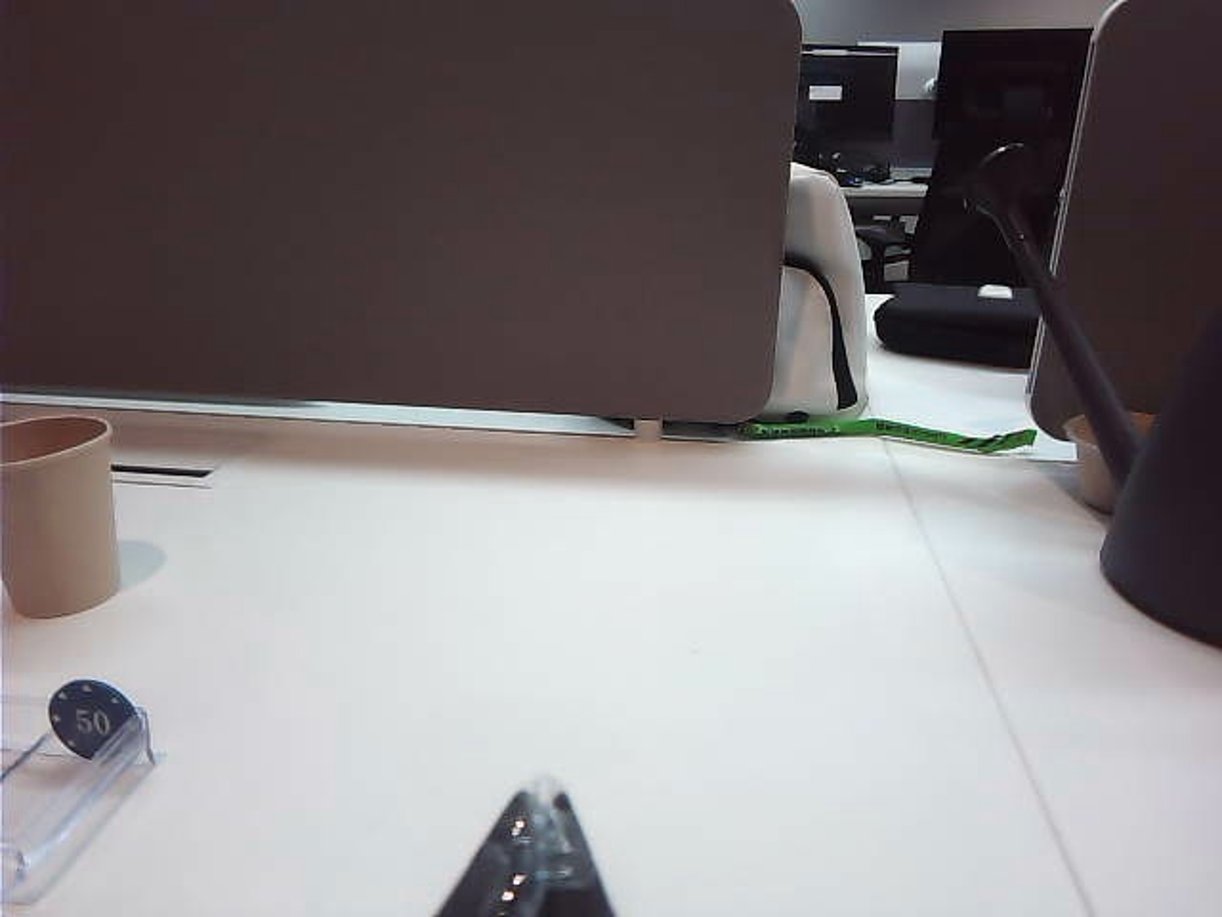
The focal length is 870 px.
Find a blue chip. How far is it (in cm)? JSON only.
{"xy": [86, 711], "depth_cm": 35.3}
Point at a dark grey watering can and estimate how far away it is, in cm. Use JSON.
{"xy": [1159, 554], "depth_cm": 48.3}
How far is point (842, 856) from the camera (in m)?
0.323
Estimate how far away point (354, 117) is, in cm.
66.4
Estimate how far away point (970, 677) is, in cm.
42.9
